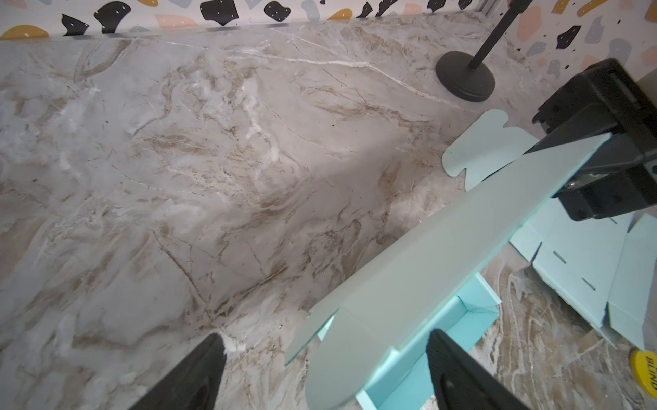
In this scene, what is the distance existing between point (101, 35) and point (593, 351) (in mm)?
753

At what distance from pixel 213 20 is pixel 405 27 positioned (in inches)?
14.58

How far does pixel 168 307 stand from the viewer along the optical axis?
0.21 meters

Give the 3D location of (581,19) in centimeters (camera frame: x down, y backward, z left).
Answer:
(-38.8, -49.0, -54.3)

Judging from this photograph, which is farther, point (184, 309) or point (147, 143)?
point (147, 143)

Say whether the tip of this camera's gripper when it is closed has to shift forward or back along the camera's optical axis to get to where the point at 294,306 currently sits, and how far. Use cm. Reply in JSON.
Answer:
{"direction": "forward", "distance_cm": 13.7}

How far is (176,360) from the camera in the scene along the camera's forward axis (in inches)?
7.74

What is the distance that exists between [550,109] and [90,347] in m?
0.43

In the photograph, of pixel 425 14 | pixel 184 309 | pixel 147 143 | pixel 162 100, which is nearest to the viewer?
pixel 184 309

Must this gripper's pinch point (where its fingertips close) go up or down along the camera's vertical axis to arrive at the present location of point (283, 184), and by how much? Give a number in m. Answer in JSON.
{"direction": "up", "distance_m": 0.086}

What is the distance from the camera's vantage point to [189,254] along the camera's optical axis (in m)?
0.23

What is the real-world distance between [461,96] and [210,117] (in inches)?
16.52

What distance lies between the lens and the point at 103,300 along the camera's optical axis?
0.20 meters

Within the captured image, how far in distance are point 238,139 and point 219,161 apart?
38 millimetres

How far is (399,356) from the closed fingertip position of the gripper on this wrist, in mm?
174

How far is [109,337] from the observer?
0.19m

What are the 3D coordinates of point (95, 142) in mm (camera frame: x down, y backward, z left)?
(-76, -257, 254)

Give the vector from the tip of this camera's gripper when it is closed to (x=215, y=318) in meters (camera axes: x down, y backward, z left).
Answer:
(0.039, -0.120, 0.100)

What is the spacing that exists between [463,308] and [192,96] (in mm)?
413

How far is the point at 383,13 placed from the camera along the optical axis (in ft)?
1.67

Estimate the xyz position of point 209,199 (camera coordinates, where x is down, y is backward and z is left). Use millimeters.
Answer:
(-17, -257, 128)

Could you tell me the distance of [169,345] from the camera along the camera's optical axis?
7.86 inches

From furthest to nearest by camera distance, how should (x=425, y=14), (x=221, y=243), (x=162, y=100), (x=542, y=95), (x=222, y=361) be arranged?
(x=425, y=14)
(x=542, y=95)
(x=162, y=100)
(x=221, y=243)
(x=222, y=361)

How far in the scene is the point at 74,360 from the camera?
184 mm

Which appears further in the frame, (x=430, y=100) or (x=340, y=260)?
(x=430, y=100)

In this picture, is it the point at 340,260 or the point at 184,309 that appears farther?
the point at 340,260

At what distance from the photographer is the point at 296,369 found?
21.1 centimetres
